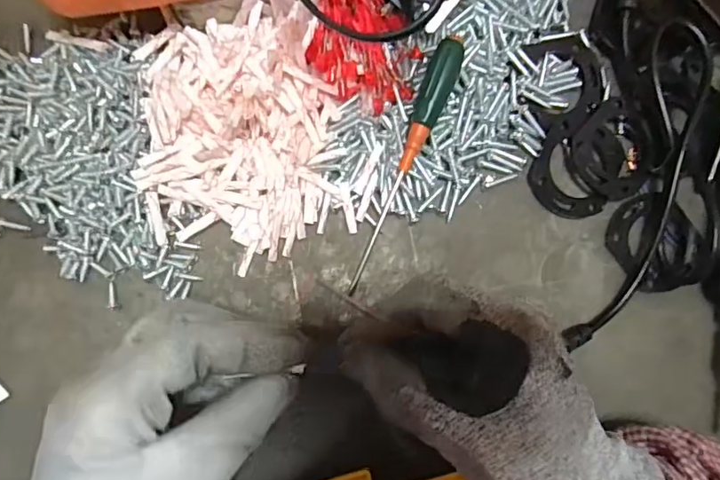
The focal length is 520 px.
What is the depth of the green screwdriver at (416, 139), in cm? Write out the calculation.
Edges: (464, 49), (348, 291)
Real size across the view ≈ 14.3 cm
Size in pixels = √((464 - 348)² + (291 - 49)²) = 268 px
Distance = focal length · real size / size in pixels = 520 · 14.3 / 268 = 27.7 cm
